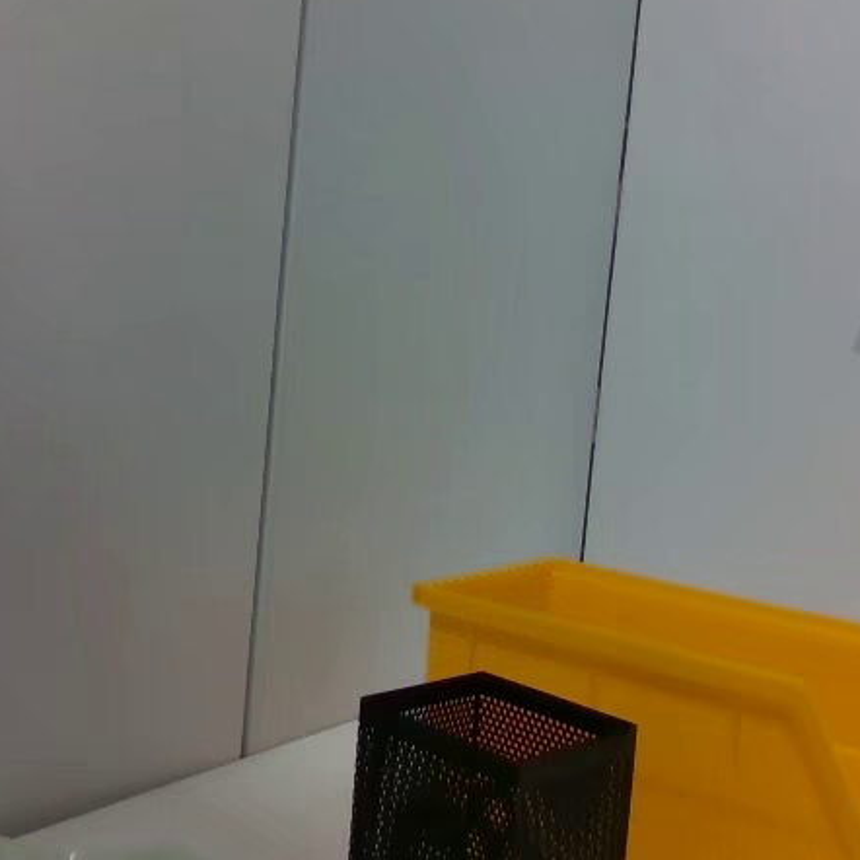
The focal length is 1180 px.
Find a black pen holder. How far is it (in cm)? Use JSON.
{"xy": [491, 775], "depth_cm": 38.6}
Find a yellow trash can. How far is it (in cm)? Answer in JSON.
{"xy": [695, 687], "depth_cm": 48.9}
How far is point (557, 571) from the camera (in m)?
0.668
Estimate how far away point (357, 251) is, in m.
0.693
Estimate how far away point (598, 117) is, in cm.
89.6
